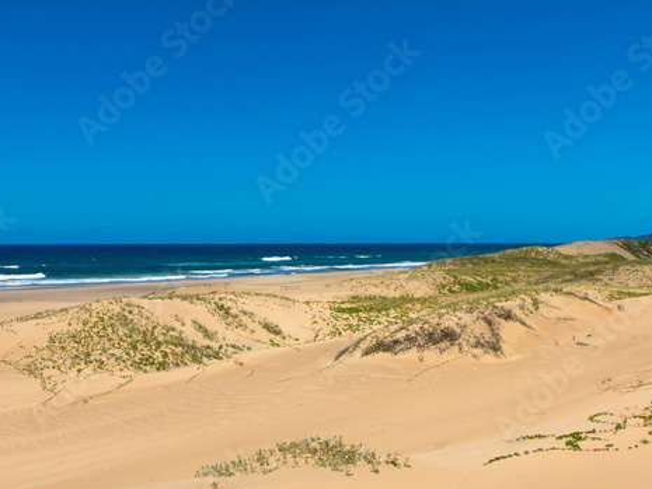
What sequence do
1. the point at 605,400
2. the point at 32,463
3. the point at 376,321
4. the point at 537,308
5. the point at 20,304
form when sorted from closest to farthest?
the point at 32,463, the point at 605,400, the point at 537,308, the point at 376,321, the point at 20,304

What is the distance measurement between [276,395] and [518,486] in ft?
28.0

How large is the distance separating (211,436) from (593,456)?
292 inches

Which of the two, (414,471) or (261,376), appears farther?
(261,376)

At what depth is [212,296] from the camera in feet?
99.4

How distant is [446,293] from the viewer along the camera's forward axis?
42.1 m

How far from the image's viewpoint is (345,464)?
9.73 m

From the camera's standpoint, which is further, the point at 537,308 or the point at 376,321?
the point at 376,321

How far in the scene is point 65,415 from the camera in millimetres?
15738

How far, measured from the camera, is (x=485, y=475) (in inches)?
386

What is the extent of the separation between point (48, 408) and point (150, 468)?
615 cm

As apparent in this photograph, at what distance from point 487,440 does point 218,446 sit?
5.27 m

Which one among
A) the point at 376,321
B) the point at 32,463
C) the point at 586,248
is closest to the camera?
the point at 32,463

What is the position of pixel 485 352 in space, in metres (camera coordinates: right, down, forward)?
(4.40, 3.11, 19.13)

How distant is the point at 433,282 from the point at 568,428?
3161 centimetres

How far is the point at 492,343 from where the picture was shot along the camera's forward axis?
19509 mm

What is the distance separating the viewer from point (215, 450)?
41.9 feet

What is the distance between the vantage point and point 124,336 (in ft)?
75.6

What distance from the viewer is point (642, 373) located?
16490 millimetres

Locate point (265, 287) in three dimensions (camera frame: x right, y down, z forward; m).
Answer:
(-4.85, 3.46, 50.25)

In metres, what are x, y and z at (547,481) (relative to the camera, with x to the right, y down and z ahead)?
(3.06, 3.37, 9.55)

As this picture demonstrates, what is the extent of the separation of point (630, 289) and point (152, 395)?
912 inches

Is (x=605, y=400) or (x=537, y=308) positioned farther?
(x=537, y=308)
